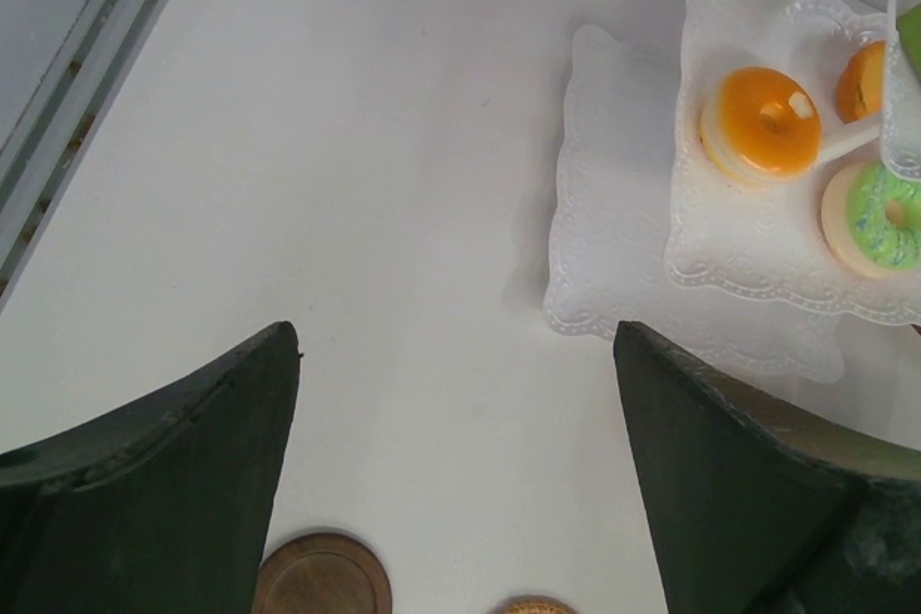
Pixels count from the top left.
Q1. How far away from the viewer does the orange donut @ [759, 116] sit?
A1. around 346 mm

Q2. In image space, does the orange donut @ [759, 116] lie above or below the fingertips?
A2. above

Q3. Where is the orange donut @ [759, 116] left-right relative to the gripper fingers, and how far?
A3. right: 163 mm

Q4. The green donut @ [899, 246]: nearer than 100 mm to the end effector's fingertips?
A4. no

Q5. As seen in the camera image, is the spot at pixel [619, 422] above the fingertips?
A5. no

